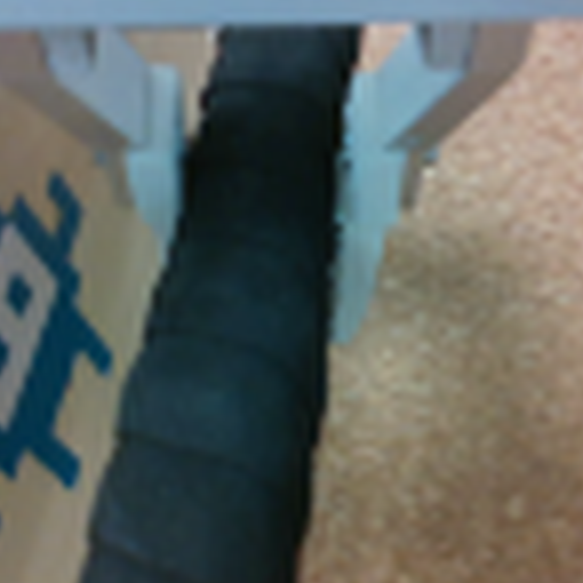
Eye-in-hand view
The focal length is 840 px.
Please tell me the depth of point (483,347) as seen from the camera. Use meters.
0.285 meters.
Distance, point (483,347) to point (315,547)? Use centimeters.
It comes to 8.7 centimeters.
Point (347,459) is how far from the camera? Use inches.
Somewhere near 10.8 inches.
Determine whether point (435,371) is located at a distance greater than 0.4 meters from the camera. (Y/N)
N.
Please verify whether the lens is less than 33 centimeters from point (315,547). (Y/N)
Y.
